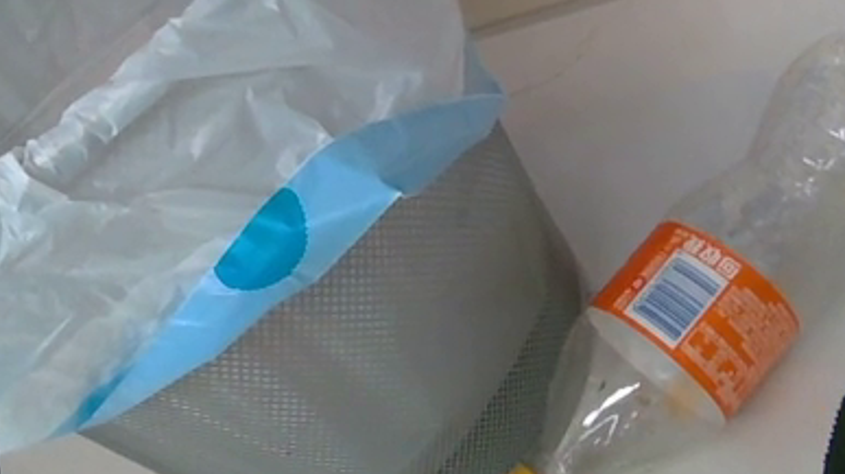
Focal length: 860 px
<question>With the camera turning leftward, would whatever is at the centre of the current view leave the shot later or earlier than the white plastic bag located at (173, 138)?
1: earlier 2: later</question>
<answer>1</answer>
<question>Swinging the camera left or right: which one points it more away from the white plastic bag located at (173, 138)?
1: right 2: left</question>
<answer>1</answer>
